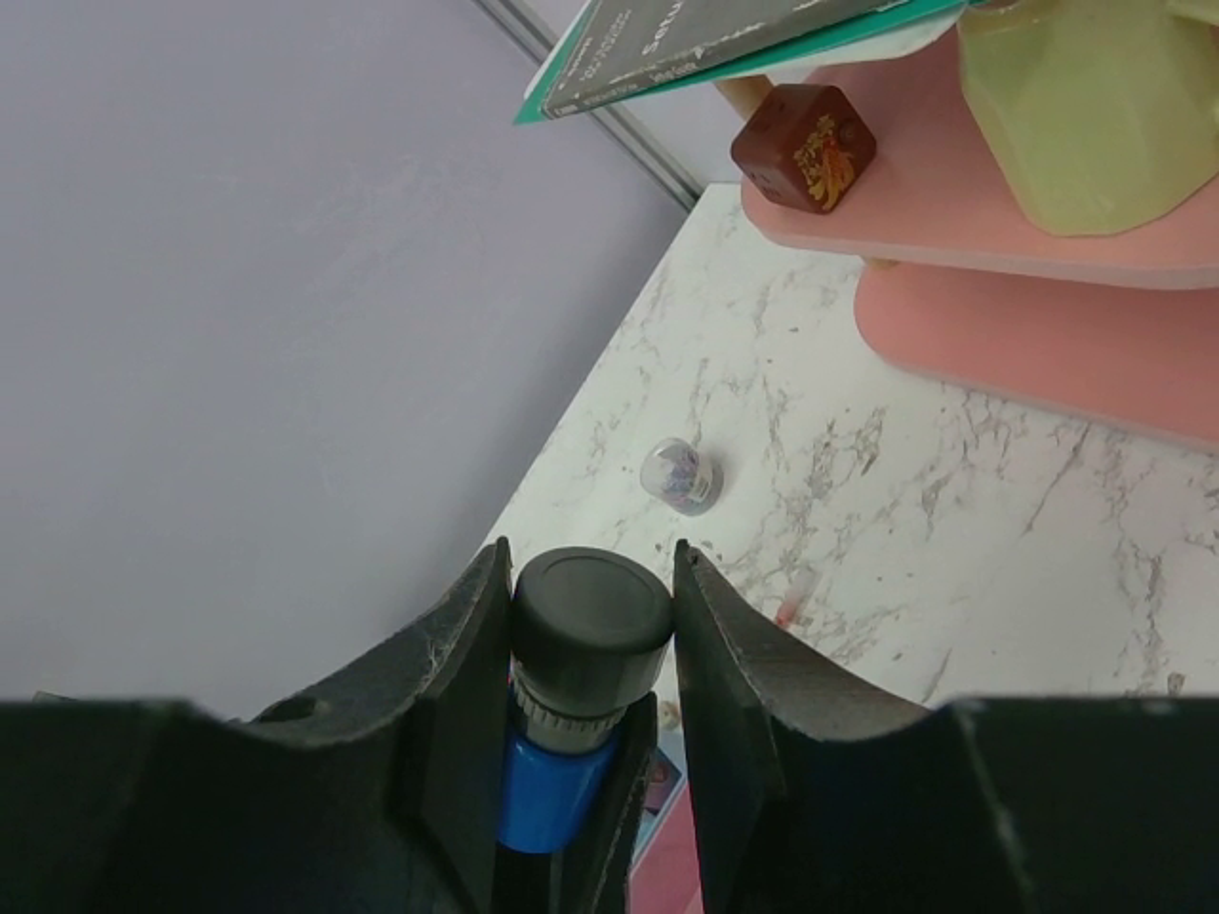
- I'm curious how wide the brown cube @ (806,143) is. Roughly is fine.
- 7 cm
- Can you tell how far the brown cube @ (806,143) is from the camera? Roughly is fine.
- 43 cm
